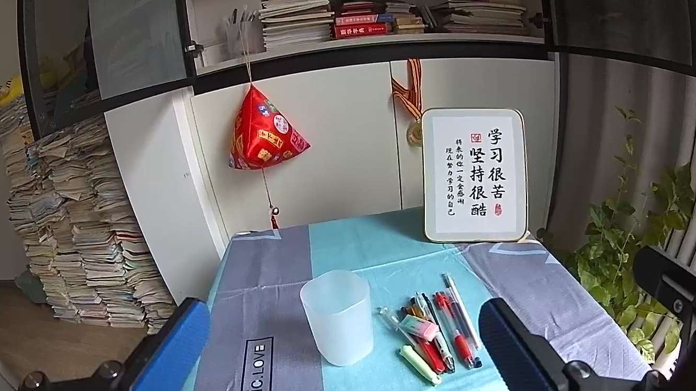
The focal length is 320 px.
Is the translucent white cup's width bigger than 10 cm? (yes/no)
No.

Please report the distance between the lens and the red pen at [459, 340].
Approx. 35.6 cm.

